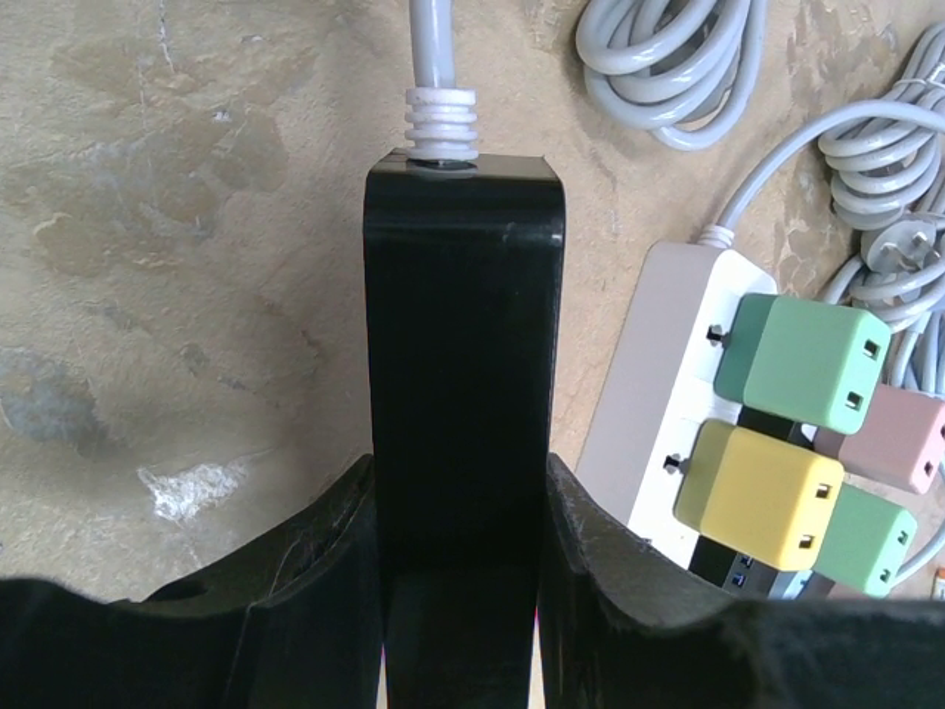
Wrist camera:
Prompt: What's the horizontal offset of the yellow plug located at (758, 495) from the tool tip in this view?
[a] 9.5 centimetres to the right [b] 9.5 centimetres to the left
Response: [a]

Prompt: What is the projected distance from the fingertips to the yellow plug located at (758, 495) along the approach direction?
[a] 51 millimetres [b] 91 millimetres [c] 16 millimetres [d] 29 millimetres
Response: [d]

